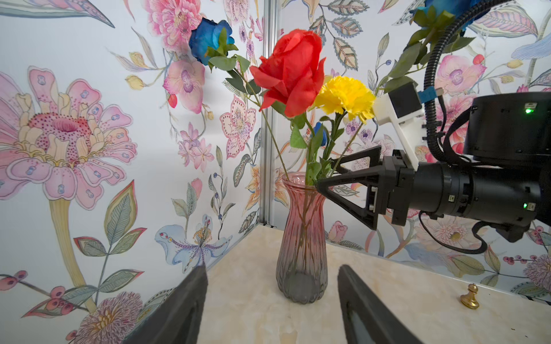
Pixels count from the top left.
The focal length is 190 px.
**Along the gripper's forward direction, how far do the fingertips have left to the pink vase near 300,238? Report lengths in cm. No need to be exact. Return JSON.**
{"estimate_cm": 19}

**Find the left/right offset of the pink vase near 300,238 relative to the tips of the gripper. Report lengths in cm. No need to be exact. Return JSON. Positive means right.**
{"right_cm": 5}

